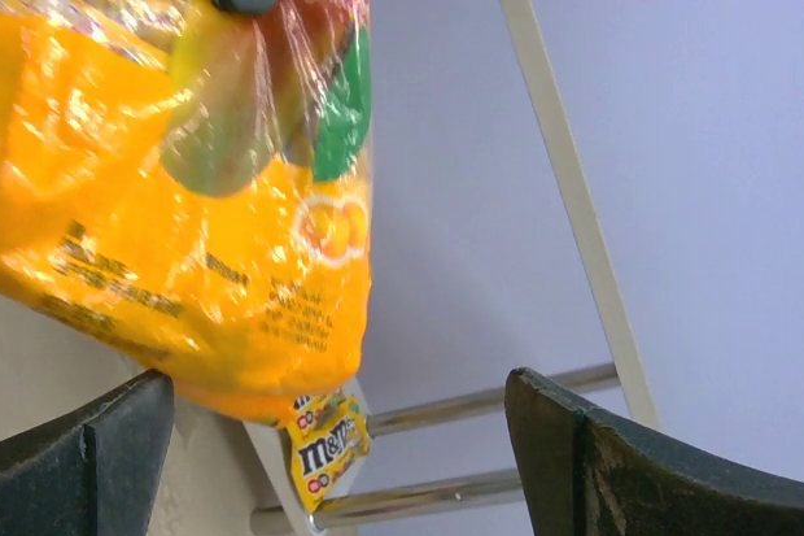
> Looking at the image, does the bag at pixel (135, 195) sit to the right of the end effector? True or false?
False
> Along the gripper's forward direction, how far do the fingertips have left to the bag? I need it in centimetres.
1.7 centimeters forward.
